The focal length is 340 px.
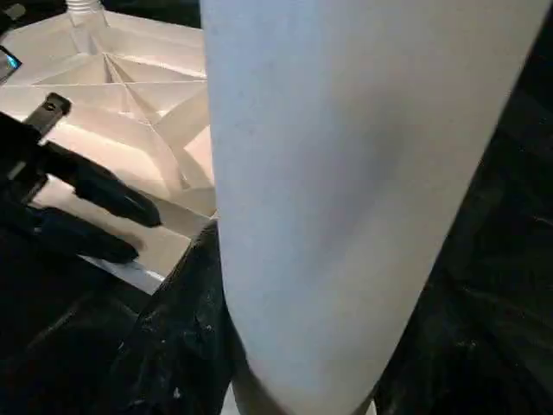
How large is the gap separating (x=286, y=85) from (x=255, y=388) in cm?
6.8

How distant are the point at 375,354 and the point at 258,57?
0.060 meters

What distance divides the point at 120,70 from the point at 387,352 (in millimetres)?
454

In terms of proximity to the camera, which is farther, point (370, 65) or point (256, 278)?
point (256, 278)

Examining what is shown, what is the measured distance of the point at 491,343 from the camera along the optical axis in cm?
5.9

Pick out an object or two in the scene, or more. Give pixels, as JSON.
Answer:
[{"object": "ribbed underside", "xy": [130, 95]}]

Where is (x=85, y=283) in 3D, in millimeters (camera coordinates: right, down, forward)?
(-132, 50, 233)

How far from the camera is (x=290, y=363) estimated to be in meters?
0.069

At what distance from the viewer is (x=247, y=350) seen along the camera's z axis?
0.074 m

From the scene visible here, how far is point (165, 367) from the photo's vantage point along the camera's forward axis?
0.184 feet

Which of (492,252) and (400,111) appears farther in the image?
(492,252)

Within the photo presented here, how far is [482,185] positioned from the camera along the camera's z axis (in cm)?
30.3

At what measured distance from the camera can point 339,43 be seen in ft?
0.128

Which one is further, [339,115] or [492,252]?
[492,252]

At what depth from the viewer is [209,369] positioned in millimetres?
67

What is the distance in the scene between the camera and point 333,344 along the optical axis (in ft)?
0.214

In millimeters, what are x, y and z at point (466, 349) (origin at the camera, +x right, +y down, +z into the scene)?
(33, 25, 60)
